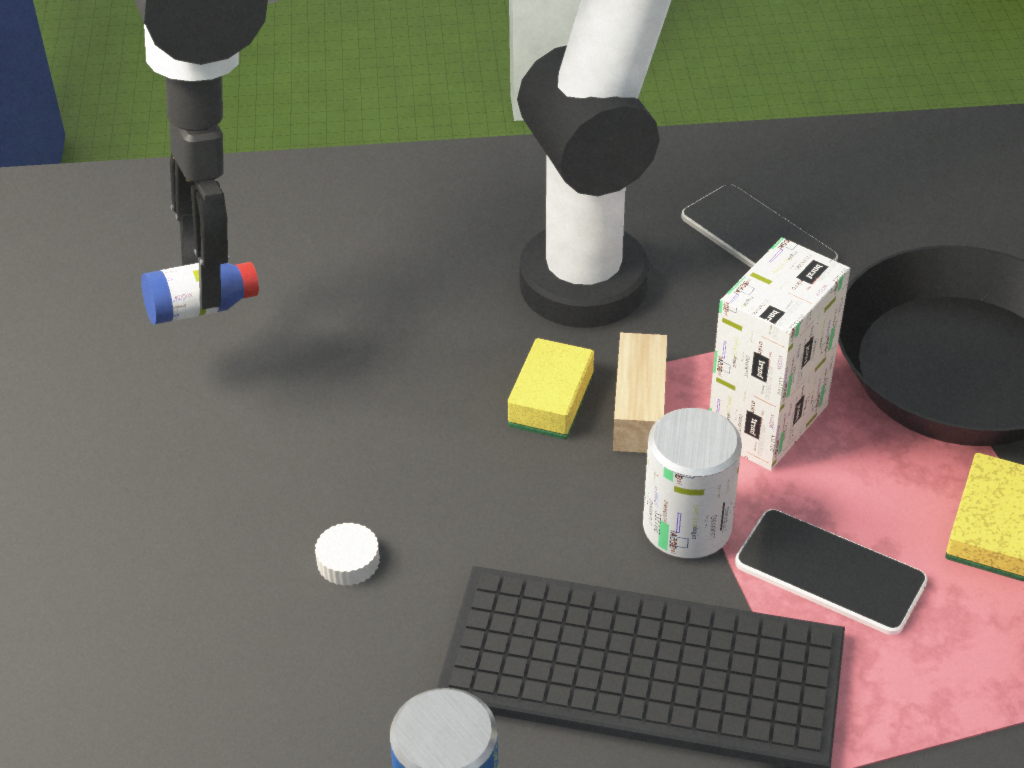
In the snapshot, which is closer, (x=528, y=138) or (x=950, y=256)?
(x=950, y=256)

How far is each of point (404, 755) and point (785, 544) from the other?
40.9cm

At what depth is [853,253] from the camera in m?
1.701

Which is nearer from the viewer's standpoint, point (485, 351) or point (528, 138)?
point (485, 351)

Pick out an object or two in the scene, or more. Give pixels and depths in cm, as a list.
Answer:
- phone (832, 571): 141.0 cm
- box (778, 348): 140.0 cm

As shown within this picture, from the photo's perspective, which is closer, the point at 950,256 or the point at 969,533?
the point at 969,533

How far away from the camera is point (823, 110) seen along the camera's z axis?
2953 millimetres

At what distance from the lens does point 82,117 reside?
296.4 centimetres

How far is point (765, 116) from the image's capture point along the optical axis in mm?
2943

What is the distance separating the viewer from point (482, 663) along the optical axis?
1340mm

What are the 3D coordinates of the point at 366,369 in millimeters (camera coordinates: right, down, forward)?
(-134, -13, 1595)

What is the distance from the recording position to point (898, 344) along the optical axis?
5.253 feet

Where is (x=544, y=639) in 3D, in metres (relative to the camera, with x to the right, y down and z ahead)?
(0.025, 0.199, 1.356)

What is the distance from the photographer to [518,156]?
1815 millimetres

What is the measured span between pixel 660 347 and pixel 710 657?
0.321 m

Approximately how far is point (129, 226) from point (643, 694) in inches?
29.71

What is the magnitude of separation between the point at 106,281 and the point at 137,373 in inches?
5.36

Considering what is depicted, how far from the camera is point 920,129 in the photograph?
1.840 metres
